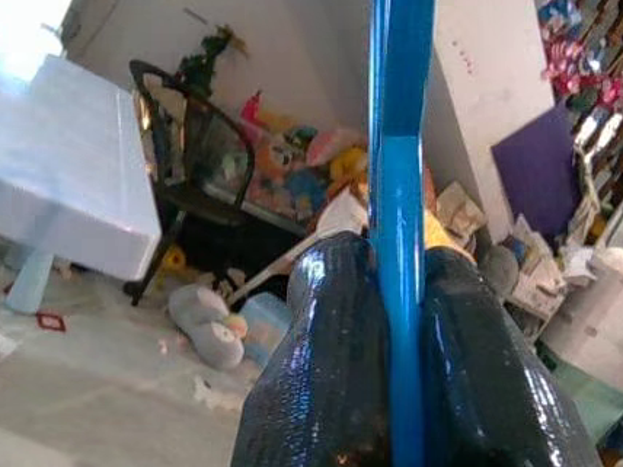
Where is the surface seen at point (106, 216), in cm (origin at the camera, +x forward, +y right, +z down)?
(49.5, -16.9, -1.4)

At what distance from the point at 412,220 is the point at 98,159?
0.574m

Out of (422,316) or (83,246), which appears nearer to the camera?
(422,316)

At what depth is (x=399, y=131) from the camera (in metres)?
0.093

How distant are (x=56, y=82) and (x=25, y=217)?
432 millimetres

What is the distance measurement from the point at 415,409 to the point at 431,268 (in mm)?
22

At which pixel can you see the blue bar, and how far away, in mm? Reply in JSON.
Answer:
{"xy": [399, 86], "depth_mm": 90}

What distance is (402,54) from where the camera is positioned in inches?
3.49

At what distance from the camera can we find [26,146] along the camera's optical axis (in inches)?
21.04

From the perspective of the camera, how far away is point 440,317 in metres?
0.072

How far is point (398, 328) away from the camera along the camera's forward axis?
0.251ft

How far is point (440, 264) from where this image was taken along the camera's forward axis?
0.084 meters

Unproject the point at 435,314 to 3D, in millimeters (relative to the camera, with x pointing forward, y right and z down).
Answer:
(74, 16, 10)

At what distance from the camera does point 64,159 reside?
55.4cm

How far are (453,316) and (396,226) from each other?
1.9cm

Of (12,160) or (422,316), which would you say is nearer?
(422,316)

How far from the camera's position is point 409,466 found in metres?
0.066
